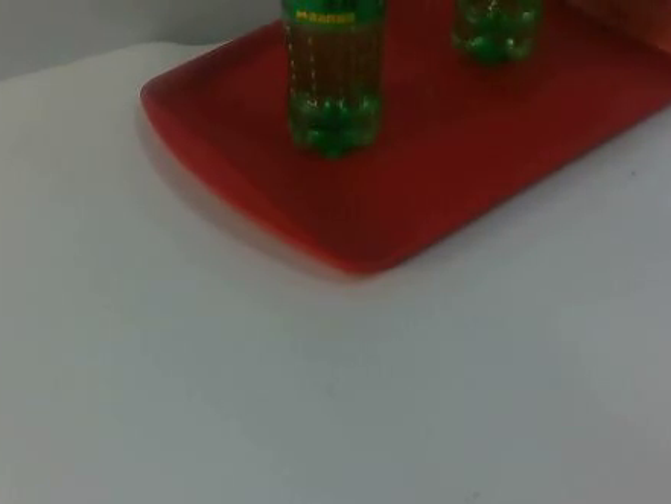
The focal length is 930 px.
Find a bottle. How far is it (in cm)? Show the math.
Pixel: (333, 37)
Opposite edges: (289, 78), (379, 78)
Size in the image = 379 - 289 = 90 px
True size: about 5.8 cm
Distance = focal length * true size / size in the image = 930 * 5.8 / 90 = 59.9 cm
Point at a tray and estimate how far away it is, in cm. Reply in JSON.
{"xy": [473, 133], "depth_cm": 63.9}
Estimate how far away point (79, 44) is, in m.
0.730
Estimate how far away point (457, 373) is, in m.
0.506
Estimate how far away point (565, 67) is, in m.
0.680
